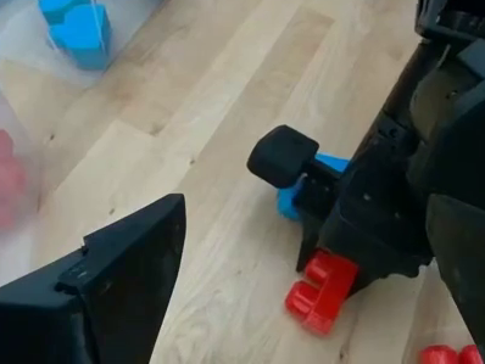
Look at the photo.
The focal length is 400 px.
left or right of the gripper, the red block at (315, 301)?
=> Right, I think.
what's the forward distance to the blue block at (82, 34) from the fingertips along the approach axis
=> 29.7 centimeters more.
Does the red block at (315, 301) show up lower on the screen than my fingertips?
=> Yes.
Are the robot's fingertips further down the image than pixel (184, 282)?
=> No.
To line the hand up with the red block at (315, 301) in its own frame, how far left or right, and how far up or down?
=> Move 2.8 centimeters to the right and 16.0 centimeters down.
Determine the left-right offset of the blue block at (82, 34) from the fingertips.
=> Probably 18.7 centimeters to the left.
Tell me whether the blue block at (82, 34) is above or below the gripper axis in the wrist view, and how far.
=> Jog 3.0 centimeters up.
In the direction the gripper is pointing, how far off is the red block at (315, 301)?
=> 15.0 centimeters more.
